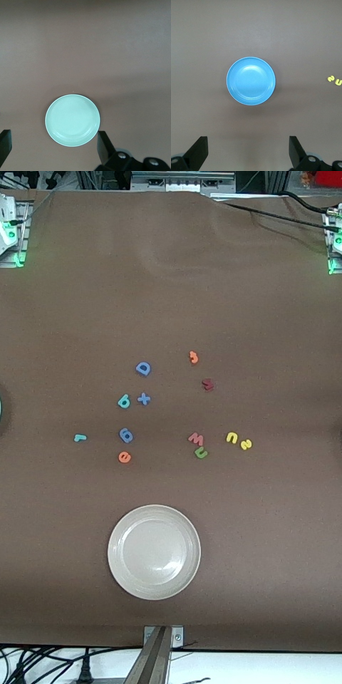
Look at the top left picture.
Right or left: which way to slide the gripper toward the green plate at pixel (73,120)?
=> Right.
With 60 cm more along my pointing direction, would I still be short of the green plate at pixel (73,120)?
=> No.
